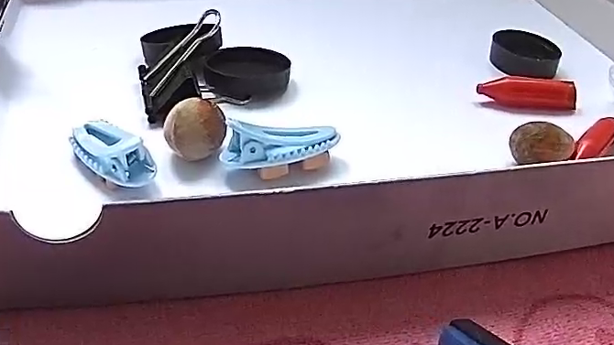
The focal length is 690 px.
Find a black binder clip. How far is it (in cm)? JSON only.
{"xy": [176, 65], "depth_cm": 24.3}
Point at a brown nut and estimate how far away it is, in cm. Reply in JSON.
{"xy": [193, 130], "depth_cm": 21.0}
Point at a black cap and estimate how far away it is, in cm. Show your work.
Location: (246, 74)
Opposite edges: (202, 75), (290, 75)
Apparent size = 290 - 202 = 88 px
Real size ≈ 3.3 cm
Depth = focal length × real size / apparent size = 690 × 3.3 / 88 = 25.9 cm
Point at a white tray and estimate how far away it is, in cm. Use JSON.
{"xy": [319, 242], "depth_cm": 16.5}
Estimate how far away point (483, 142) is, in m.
0.24
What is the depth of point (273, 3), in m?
0.34
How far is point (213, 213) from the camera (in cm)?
15.4
